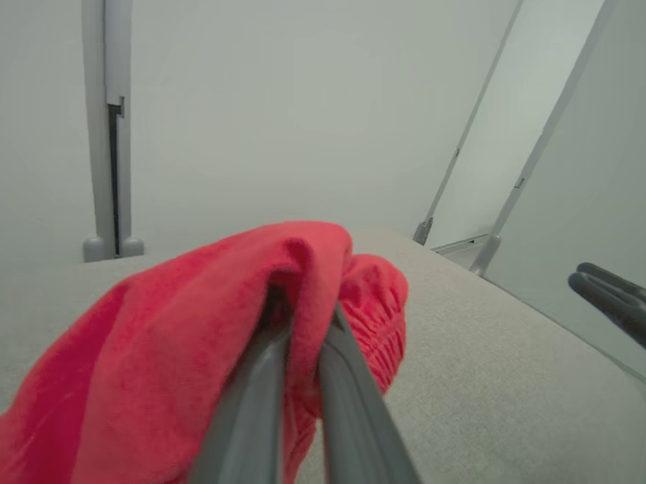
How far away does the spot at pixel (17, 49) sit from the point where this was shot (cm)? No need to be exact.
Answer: 42 centimetres.
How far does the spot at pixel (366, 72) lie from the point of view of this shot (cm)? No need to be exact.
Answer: 80 centimetres.
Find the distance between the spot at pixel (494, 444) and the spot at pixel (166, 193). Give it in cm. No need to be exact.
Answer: 64 centimetres.
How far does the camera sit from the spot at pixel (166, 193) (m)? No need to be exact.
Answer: 0.64 metres.
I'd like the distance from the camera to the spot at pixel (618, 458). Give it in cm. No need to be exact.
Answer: 31 centimetres.
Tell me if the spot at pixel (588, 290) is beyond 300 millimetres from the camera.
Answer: Nope.
